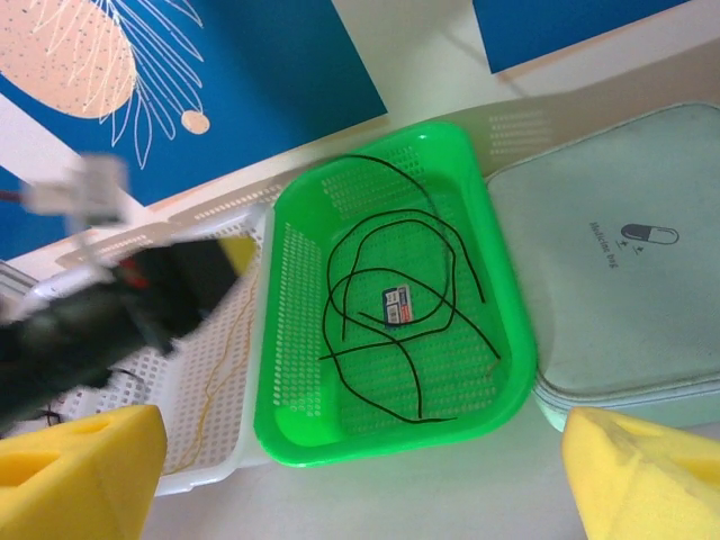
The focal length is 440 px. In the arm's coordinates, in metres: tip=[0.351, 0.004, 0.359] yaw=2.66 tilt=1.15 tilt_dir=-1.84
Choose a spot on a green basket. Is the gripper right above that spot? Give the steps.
Green basket: pixel (311, 422)
Spot straight below the gripper: (532, 539)
Gap right in the image ≈ -0.207 m
Gap up in the image ≈ 0.117 m
Image right, in the arm's axes = (cos(yaw), sin(yaw)) = (cos(2.66), sin(2.66)) = (-0.886, 0.463)
Image up, in the arm's axes = (-sin(yaw), cos(yaw)) = (-0.463, -0.886)
Move = gap right × image right + gap up × image up = -0.207 × (-0.886, 0.463) + 0.117 × (-0.463, -0.886) = (0.129, -0.200) m
Goal = tip + move = (0.351, 0.004) + (0.129, -0.200) = (0.480, -0.196) m
Length of the move = √(0.129² + (-0.200)²) = 0.238 m
Lined up (within 0.02 m)? 0.238 ≥ 0.02, so no
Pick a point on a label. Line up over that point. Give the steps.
Label: pixel (396, 298)
Spot straight below the gripper: (532, 539)
Gap right in the image ≈ -0.114 m
Gap up in the image ≈ 0.260 m
Image right, in the arm's axes = (cos(yaw), sin(yaw)) = (cos(2.66), sin(2.66)) = (-0.886, 0.463)
Image up, in the arm's axes = (-sin(yaw), cos(yaw)) = (-0.463, -0.886)
Move = gap right × image right + gap up × image up = -0.114 × (-0.886, 0.463) + 0.260 × (-0.463, -0.886) = (-0.019, -0.283) m
Goal = tip + move = (0.351, 0.004) + (-0.019, -0.283) = (0.332, -0.279) m
Length of the move = √((-0.019)² + (-0.283)²) = 0.284 m
Lined up already (within 0.02 m)? 0.284 ≥ 0.02, so no
